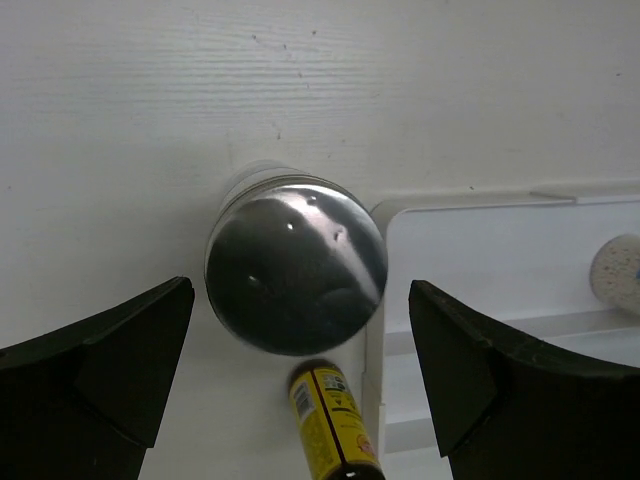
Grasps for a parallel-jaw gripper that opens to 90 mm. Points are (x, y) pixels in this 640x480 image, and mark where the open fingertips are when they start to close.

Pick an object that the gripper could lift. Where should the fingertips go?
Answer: [[192, 301], [383, 206]]

